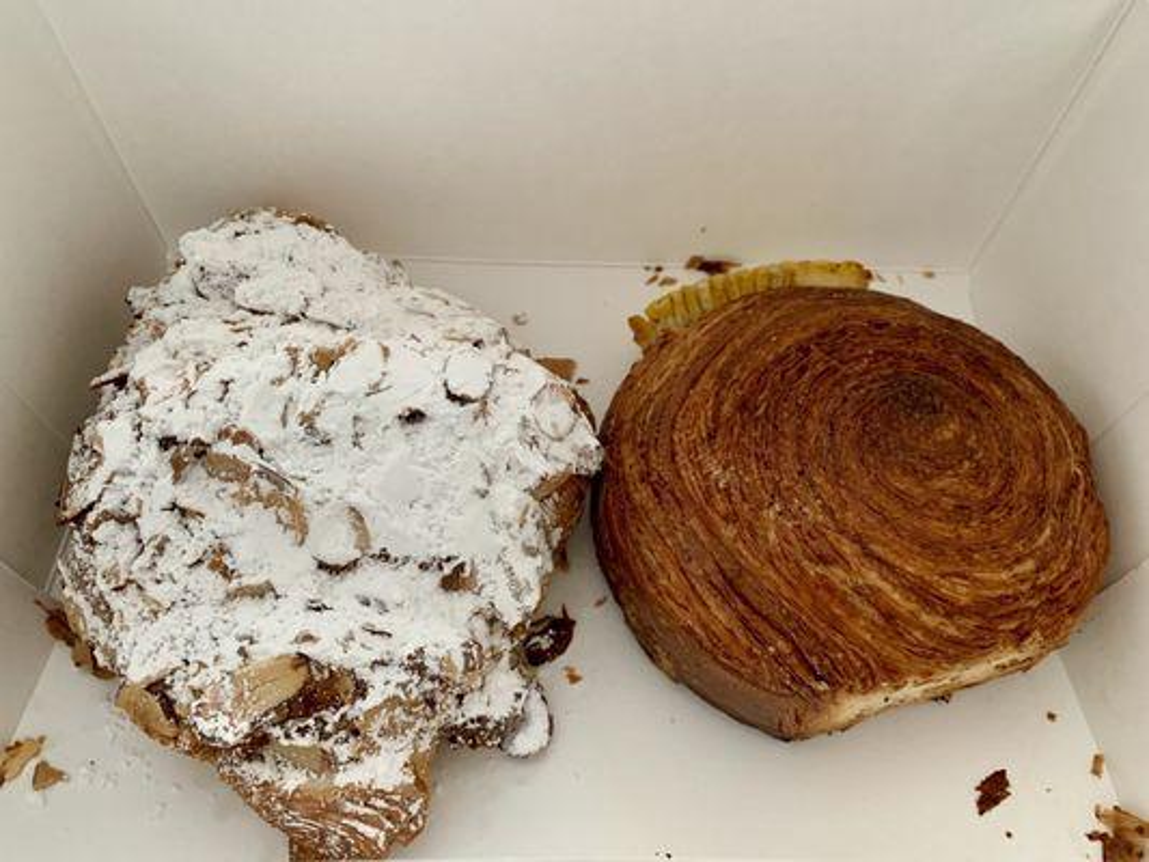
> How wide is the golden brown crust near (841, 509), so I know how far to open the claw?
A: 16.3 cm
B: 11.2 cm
B
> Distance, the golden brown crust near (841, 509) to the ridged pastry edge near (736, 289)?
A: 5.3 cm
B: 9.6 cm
B
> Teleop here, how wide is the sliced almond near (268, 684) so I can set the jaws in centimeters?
0.9 cm
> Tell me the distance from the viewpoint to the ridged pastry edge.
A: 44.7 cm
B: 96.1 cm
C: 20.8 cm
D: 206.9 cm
A
